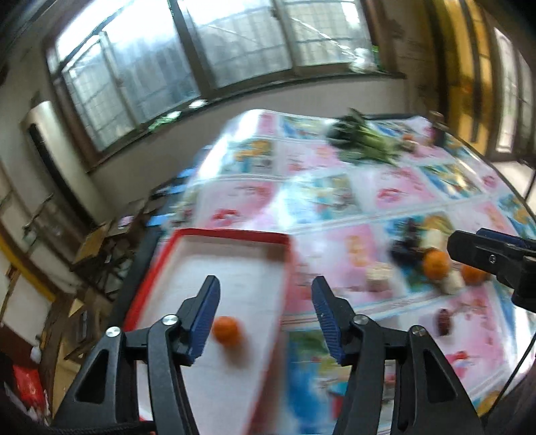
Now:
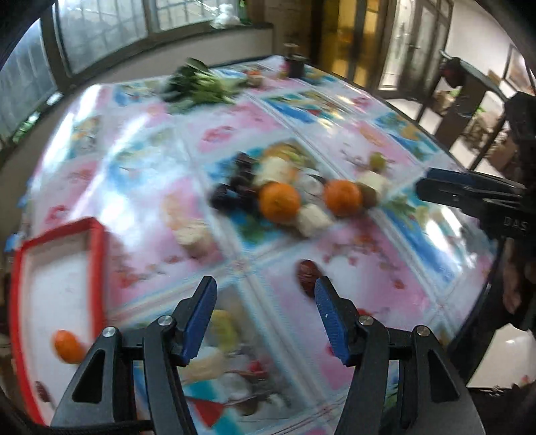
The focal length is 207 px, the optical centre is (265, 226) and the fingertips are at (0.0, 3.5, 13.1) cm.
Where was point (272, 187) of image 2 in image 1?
[434, 252]
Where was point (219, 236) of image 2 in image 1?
[392, 279]
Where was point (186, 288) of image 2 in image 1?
[365, 312]
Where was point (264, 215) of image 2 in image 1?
[424, 272]
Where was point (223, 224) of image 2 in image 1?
[395, 271]
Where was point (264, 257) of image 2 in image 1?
[418, 301]
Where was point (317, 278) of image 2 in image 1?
[448, 322]
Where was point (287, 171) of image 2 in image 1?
[442, 242]
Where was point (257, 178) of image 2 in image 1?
[423, 242]
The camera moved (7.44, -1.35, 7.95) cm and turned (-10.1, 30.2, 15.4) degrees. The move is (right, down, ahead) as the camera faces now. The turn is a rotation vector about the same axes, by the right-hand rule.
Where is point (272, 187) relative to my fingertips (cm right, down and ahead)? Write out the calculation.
Same point in image 1: (434, 252)
Lens distortion: too large to triangulate
Depth by eye ≈ 18.0 cm
Right of the camera = (x - centre x) × depth / focal length = (272 - 265) × 18.0 / 207 = 0.6 cm
Down from the camera = (y - centre y) × depth / focal length = (187 - 226) × 18.0 / 207 = -3.4 cm
Offset = (right, down, depth) - fingertips = (0.6, -3.4, 18.0) - (0.0, 3.5, 13.1) = (0.6, -6.9, 4.9) cm
Would closing now pinch that exact spot? no
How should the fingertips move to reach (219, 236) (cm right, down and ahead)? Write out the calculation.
Same point in image 1: (392, 279)
Lens distortion: too large to triangulate
Depth by eye ≈ 18.9 cm
Right of the camera = (x - centre x) × depth / focal length = (219 - 265) × 18.9 / 207 = -4.2 cm
Down from the camera = (y - centre y) × depth / focal length = (236 - 226) × 18.9 / 207 = 0.9 cm
Offset = (right, down, depth) - fingertips = (-4.2, 0.9, 18.9) - (0.0, 3.5, 13.1) = (-4.2, -2.6, 5.8) cm
Would closing now pinch that exact spot? no
